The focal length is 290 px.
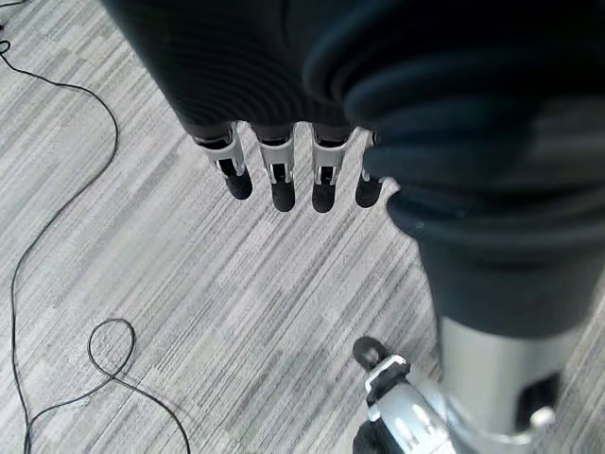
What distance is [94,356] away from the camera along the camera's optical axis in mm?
572

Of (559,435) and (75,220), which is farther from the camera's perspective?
(75,220)

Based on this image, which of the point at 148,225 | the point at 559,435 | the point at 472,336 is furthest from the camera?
the point at 148,225

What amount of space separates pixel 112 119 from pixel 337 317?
0.685m

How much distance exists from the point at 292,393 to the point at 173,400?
22.1cm

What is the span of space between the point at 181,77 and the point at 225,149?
6.3 centimetres

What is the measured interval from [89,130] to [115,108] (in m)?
0.081

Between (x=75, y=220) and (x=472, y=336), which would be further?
(x=75, y=220)

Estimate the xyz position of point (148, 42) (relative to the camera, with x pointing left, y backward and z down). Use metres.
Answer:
(0.033, -0.061, -0.042)

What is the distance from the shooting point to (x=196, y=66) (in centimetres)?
6.7

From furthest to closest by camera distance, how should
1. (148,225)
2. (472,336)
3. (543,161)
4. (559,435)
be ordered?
(148,225)
(559,435)
(472,336)
(543,161)

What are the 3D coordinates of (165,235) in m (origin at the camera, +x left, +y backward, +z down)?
(0.297, -0.611, -0.019)

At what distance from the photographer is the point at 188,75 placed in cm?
7.0

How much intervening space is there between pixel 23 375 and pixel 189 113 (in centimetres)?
78.3

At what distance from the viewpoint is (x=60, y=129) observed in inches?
27.64

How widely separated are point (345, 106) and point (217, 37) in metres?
0.030

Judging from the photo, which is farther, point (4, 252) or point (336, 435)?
point (4, 252)

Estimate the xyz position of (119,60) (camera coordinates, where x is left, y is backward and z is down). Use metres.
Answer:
(0.472, -0.732, -0.462)

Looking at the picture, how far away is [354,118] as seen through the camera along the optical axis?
2.74 inches

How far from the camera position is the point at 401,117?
0.058 m

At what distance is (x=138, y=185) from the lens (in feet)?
2.115

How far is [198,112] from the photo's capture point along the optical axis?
8.5 cm

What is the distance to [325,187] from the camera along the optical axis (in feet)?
0.570
